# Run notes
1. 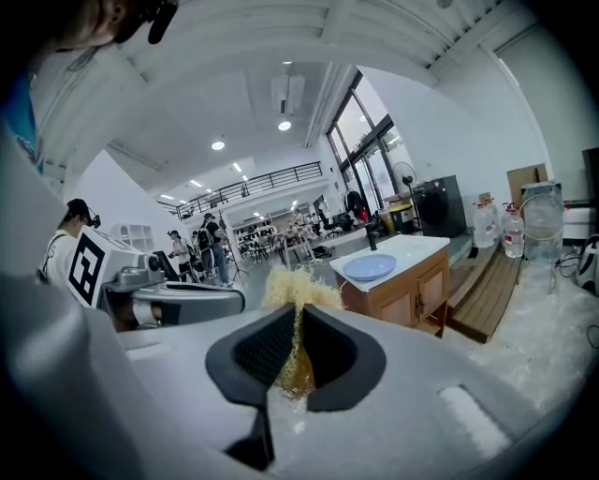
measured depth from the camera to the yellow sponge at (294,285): 0.4 feet
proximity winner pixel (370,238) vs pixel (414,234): Pixel (370,238)
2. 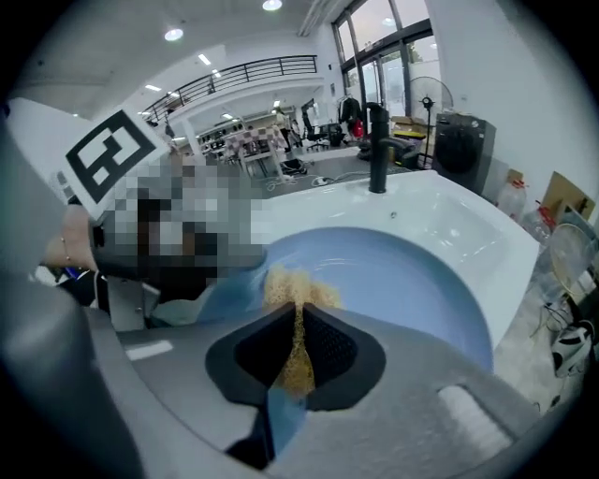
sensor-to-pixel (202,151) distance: 14.6 feet
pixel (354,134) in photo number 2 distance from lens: 11.1 feet
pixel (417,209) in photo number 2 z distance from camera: 0.8 feet
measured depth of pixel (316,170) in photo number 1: 21.4 feet
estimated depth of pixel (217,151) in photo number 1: 17.3 feet
